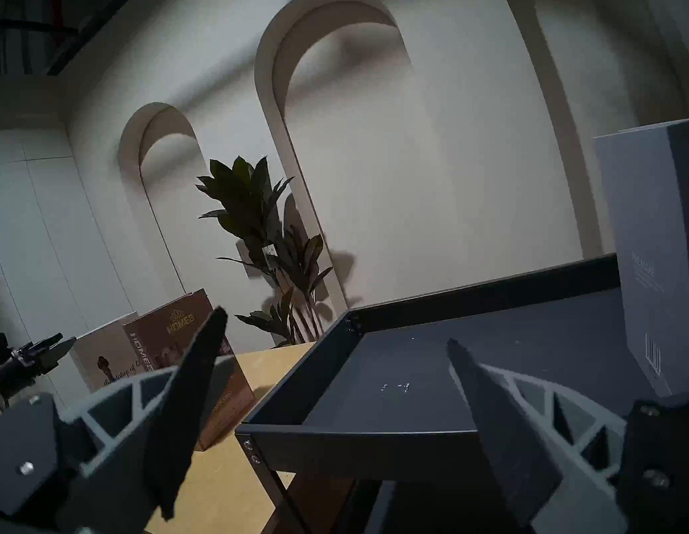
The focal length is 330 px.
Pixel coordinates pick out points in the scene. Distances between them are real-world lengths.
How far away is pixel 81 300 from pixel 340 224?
6.278ft

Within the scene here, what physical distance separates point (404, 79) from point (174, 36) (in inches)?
55.84

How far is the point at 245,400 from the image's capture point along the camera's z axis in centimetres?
67.8

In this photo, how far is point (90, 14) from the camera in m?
1.843

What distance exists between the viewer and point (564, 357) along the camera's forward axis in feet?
1.186

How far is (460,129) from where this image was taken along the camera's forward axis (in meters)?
1.417

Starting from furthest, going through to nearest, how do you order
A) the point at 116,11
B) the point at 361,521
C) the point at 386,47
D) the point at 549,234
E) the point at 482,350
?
the point at 116,11
the point at 386,47
the point at 549,234
the point at 361,521
the point at 482,350

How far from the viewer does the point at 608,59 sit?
1.261 m

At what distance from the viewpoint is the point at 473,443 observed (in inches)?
9.56

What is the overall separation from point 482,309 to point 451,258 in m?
1.275

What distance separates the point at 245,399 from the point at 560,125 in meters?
1.752

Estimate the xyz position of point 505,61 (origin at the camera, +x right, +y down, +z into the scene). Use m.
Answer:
(0.697, -0.887, 1.280)

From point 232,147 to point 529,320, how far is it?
1.792 metres

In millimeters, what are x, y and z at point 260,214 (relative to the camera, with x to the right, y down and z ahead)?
(-441, -279, 1696)

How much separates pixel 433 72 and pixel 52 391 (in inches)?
111.32

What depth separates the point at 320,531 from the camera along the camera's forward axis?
1.393 ft

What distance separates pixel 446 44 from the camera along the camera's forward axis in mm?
1338

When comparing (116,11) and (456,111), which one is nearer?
(456,111)

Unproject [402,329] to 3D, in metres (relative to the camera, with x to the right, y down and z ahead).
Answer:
(0.110, 0.119, 0.608)

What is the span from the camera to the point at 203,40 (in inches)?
66.59

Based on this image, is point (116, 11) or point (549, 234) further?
point (116, 11)

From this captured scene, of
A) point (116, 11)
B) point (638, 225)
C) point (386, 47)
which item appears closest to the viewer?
point (638, 225)

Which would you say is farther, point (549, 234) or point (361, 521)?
point (549, 234)
